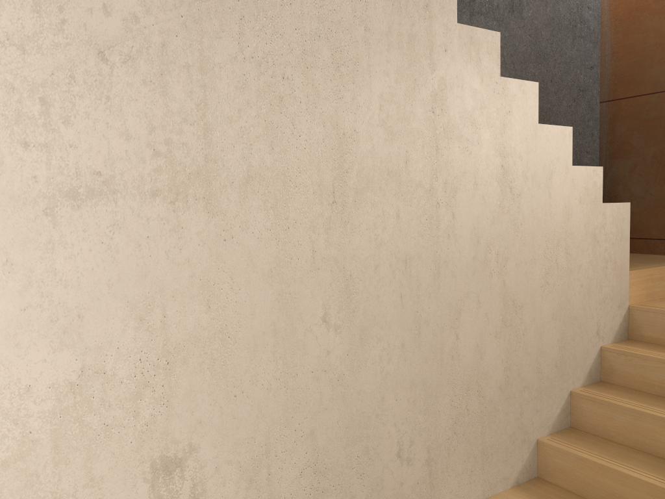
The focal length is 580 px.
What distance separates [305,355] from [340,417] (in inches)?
11.0

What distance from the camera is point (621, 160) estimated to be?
4.05 m

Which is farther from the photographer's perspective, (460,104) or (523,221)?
(523,221)

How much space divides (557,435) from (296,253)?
1.66 m

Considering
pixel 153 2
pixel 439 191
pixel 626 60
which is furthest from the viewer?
pixel 626 60

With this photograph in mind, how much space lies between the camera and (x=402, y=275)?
7.12 ft

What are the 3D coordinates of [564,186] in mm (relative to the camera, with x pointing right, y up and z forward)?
(1082, 295, 2683)

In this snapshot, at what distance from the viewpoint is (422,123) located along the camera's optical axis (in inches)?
86.0

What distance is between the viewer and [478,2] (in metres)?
3.44

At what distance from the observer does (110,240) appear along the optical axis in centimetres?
158

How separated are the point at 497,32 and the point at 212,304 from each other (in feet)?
5.33

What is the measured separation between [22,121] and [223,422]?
1027 millimetres

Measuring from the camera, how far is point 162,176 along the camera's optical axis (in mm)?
1654

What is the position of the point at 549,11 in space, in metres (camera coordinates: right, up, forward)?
(1.43, 1.57, 3.80)

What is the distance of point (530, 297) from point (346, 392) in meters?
1.04

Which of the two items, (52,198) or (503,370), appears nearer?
(52,198)

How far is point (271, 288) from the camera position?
187cm

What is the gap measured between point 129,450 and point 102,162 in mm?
815

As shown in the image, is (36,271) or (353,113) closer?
(36,271)

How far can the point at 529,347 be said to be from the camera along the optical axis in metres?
2.60

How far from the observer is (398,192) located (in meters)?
2.14

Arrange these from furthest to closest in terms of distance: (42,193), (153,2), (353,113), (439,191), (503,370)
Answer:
(503,370) → (439,191) → (353,113) → (153,2) → (42,193)

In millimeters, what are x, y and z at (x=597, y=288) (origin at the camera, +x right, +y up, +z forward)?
(1323, -196, 2872)
